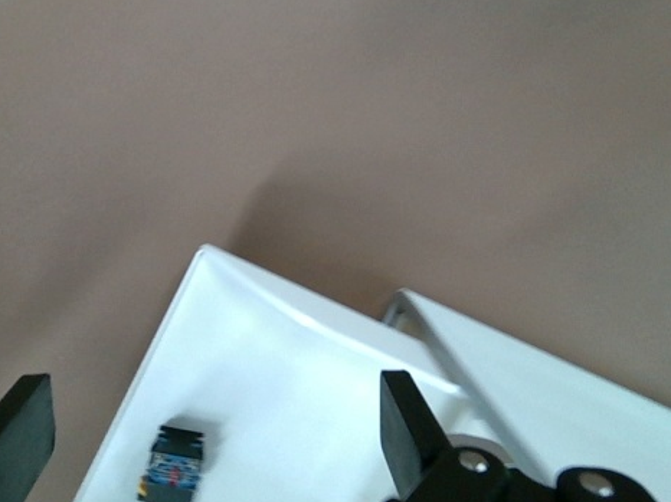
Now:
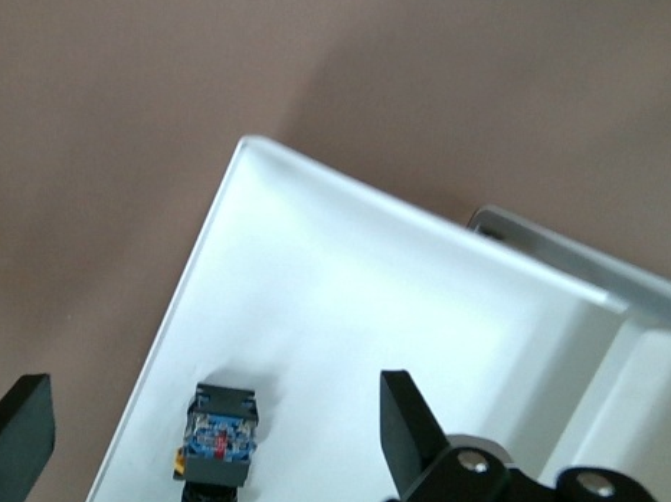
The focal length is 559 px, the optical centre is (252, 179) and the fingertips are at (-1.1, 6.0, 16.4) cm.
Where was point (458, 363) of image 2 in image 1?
[357, 418]
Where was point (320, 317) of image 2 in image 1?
[256, 379]
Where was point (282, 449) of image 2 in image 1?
[223, 479]
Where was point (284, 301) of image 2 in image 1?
[229, 366]
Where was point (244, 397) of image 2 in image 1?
[194, 439]
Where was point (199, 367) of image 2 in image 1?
[162, 413]
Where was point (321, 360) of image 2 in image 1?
[256, 412]
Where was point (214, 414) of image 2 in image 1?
[170, 454]
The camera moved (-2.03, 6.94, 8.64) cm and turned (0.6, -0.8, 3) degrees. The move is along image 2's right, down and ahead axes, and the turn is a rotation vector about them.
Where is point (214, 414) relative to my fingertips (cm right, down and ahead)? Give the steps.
Same point in image 1: (170, 454)
Lens distortion: small
Without the rotation = (170, 454) rotated by (-0.6, 0.8, -3) degrees = (192, 465)
Shift in y = 465 - 414 = 51 px
Pixels from centre = 465 - 179 = 286 px
Depth = (focal length · move down - pixels from centre · move ahead) / shift = (559 · 6.94 - 286 · 8.64) / 51 = (3879.46 - 2471.04) / 51 = 1408.42 / 51 = 27.6 cm
Right of the camera = (x - centre x) · depth / focal length = (214 - 252) · 27.6 / 559 = -1.9 cm
Down from the camera = (y - centre y) · depth / focal length = (414 - 179) · 27.6 / 559 = 11.6 cm
From the fingertips = (right, down, depth) - fingertips = (-1.9, 11.6, 27.6) - (-1.1, 6.0, 16.4) = (-0.8, 5.6, 11.2) cm
Would closing now pinch that exact spot? no
